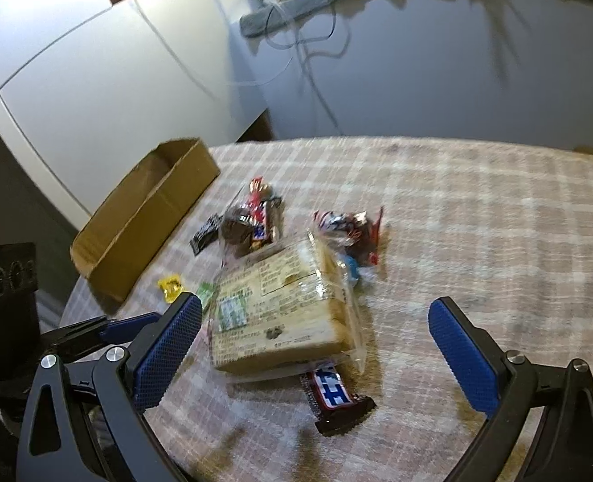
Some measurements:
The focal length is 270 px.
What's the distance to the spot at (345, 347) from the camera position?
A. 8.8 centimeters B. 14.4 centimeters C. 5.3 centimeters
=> B.
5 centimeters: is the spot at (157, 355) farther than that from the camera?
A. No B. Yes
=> B.
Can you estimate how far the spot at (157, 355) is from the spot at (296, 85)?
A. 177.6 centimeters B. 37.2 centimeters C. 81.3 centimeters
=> C.
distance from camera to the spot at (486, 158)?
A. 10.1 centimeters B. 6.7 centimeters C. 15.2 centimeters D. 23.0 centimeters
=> D.
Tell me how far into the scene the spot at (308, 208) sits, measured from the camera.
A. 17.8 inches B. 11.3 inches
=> B.
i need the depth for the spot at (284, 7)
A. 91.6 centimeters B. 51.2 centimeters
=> B.
